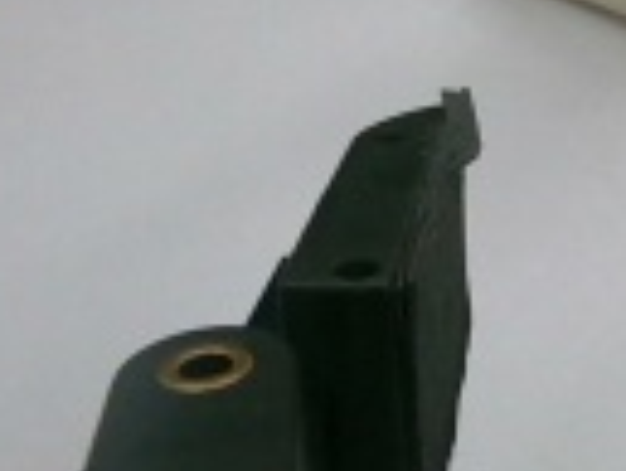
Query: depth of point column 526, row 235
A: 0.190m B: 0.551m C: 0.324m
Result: C
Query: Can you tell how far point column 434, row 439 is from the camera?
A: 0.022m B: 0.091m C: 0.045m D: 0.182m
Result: B
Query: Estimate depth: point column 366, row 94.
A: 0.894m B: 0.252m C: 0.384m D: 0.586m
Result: C
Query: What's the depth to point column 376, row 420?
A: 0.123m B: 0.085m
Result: B
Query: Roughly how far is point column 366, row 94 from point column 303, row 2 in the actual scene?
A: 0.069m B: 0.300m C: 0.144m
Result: A
